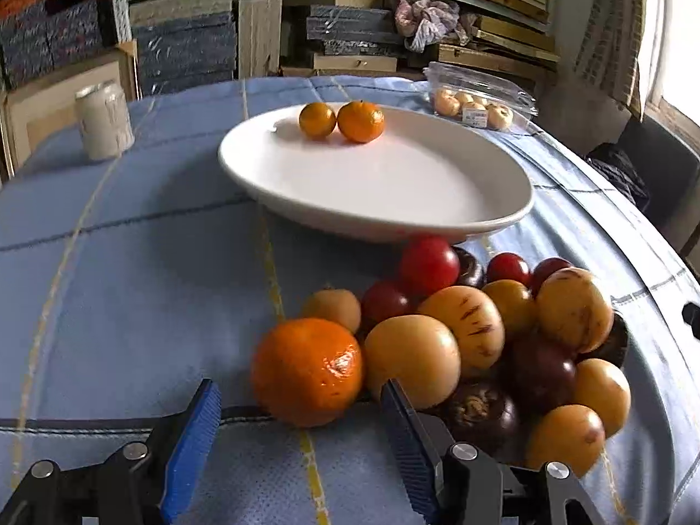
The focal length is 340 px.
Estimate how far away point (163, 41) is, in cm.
89.9
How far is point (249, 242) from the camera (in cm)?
22.0
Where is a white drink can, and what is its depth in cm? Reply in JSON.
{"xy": [100, 106], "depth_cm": 27.3}
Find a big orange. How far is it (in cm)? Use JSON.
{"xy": [307, 368], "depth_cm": 11.8}
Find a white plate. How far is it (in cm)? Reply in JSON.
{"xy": [432, 175], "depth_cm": 27.4}
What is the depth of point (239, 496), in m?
0.121
